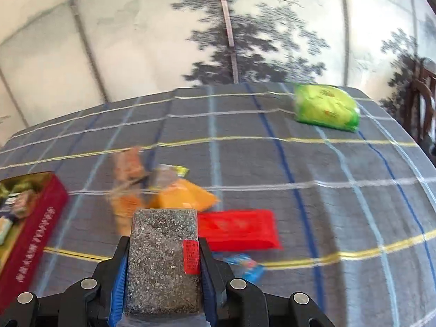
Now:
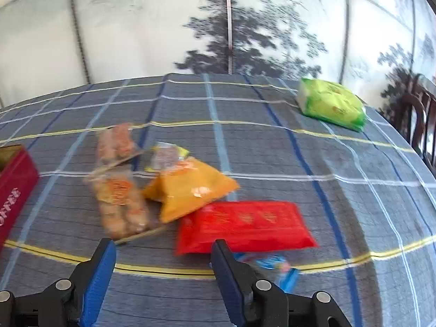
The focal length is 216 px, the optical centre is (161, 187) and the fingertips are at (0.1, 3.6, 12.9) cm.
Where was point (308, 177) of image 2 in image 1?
[288, 185]
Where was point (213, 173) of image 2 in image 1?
[198, 191]
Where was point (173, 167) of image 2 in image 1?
[167, 188]
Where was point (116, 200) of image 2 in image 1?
[127, 213]
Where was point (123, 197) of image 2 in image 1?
[133, 212]
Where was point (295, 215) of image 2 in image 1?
[267, 221]
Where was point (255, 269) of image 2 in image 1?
[231, 268]
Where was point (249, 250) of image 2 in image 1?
[222, 250]
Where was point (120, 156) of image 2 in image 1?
[131, 177]
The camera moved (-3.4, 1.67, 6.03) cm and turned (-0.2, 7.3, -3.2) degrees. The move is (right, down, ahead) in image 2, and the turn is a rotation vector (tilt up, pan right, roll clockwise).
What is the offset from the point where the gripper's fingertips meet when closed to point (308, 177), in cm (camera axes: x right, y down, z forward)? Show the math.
Match in image 1: (288, 185)
Lens distortion: too large to triangulate
Depth by eye ≈ 20.7 cm
Right of the camera ≈ 16.9 cm
Down from the camera ≈ -1.1 cm
Offset = (right, down, depth) - fingertips = (16.9, -1.1, 20.7) - (0.1, 3.6, 12.9) = (16.8, -4.7, 7.8) cm
Between the fingers? no
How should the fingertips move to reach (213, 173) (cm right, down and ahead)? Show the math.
Match in image 1: (198, 191)
Lens distortion: small
With the camera's turn undone = (198, 191) rotated by (0.2, -7.3, 3.2) degrees = (170, 191)
Shift in x = 170 - 213 = -43 px
Pixels from centre = 170 - 161 = 9 px
Depth = (focal length · move right - pixels from centre · move ahead) / shift = (216 · (-3.4) - 9 · 6.03) / (-43) = (-734.4 - 54.27) / (-43) = -788.67 / (-43) = 18.3 cm
Right of the camera = (x - centre x) · depth / focal length = (213 - 161) · 18.3 / 216 = 4.4 cm
Down from the camera = (y - centre y) · depth / focal length = (173 - 187) · 18.3 / 216 = -1.2 cm
Offset = (right, down, depth) - fingertips = (4.4, -1.2, 18.3) - (0.1, 3.6, 12.9) = (4.3, -4.8, 5.4) cm
Between the fingers? no
